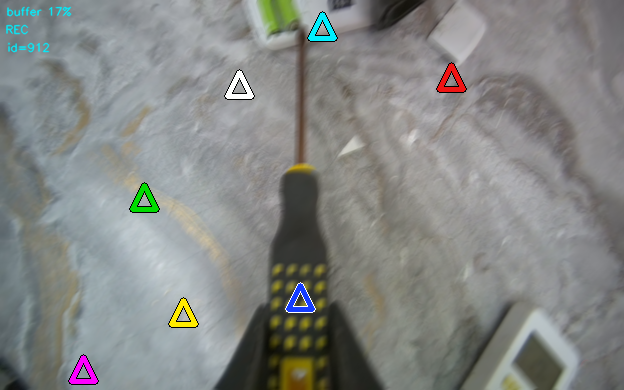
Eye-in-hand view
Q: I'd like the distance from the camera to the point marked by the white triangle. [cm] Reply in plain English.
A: I'd estimate 14.7 cm.
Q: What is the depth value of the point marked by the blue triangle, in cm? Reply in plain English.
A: It's roughly 7.4 cm from the lens.
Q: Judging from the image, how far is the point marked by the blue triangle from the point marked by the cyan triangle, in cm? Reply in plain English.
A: About 15.8 cm.
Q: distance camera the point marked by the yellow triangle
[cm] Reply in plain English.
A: The camera is 12.9 cm from the point marked by the yellow triangle.
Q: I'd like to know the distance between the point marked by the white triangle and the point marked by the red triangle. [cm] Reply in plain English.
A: Best guess: 17.0 cm.
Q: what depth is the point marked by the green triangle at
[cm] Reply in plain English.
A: Approximately 13.1 cm.
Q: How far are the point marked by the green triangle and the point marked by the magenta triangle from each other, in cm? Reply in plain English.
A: Estimated: 9.1 cm.
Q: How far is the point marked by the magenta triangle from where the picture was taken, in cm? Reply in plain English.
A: It's about 11.7 cm away.
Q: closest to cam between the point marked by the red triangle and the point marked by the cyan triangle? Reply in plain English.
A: It's the point marked by the cyan triangle.
